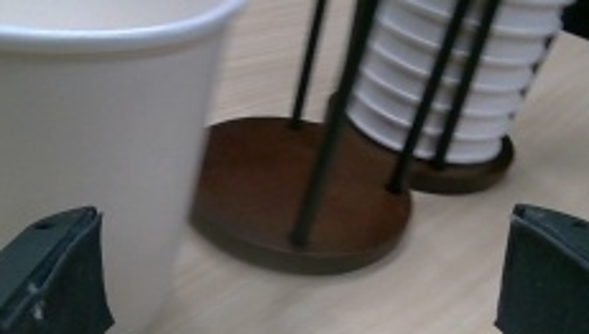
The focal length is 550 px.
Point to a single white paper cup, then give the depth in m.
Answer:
(42, 100), 0.106 m

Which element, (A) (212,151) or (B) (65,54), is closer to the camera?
(B) (65,54)

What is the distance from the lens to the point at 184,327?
7.08 inches

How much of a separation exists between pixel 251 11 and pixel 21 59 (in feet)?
1.240

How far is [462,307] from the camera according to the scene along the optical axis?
0.216 metres

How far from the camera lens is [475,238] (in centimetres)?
25.6

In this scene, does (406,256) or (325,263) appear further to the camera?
(406,256)

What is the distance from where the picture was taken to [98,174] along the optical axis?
122mm

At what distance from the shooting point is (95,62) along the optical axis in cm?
10.6

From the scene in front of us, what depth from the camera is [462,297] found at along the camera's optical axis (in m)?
0.221

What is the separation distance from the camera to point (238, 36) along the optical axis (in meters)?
0.412

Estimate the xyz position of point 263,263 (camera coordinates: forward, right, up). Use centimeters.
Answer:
(21.0, -1.2, -3.7)

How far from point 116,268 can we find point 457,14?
0.153 m

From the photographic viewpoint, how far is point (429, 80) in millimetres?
227

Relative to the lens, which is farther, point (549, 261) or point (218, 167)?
point (218, 167)

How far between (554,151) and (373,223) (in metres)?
0.173

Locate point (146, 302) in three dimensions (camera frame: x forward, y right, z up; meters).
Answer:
(0.162, -0.045, -0.041)

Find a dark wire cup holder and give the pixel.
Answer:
(302, 187)

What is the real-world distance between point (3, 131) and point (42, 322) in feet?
0.186
